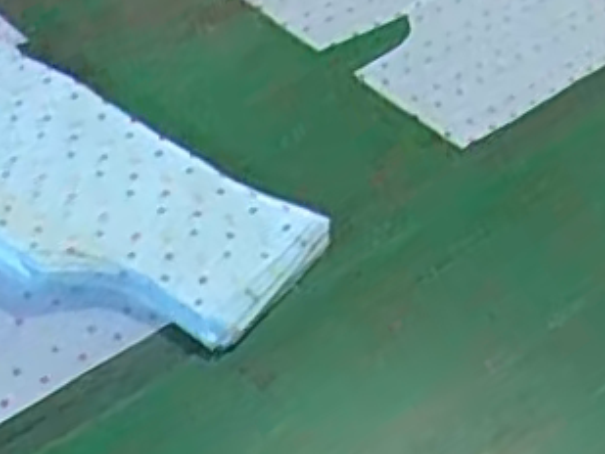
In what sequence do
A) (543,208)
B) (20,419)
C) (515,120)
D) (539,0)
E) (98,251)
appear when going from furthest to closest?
1. (539,0)
2. (515,120)
3. (543,208)
4. (98,251)
5. (20,419)

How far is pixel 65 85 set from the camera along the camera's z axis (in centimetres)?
86.6

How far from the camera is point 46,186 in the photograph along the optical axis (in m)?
0.775

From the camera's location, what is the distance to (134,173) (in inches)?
31.63

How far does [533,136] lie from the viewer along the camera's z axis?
3.089ft

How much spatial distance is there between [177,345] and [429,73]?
0.414 meters

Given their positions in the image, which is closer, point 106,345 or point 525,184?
point 106,345

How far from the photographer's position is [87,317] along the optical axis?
28.31 inches

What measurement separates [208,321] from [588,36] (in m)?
0.542

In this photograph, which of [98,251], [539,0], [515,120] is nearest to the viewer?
[98,251]

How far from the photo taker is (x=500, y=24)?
1077mm

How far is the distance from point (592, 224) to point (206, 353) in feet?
1.097

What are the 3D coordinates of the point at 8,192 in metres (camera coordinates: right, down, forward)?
(-0.203, -0.024, 0.759)

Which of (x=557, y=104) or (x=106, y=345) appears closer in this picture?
(x=106, y=345)

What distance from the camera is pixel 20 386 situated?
0.677 meters

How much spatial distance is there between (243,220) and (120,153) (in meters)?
0.113

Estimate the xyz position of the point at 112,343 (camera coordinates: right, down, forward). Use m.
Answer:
(-0.123, 0.075, 0.708)

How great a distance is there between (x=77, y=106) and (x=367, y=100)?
26.2cm

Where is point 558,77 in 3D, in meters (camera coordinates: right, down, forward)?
(0.231, -0.135, 1.028)

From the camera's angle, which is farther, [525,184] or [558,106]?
[558,106]

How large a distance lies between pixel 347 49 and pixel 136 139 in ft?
0.846

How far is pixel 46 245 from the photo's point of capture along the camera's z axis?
0.725 m

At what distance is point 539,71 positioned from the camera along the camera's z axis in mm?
1030
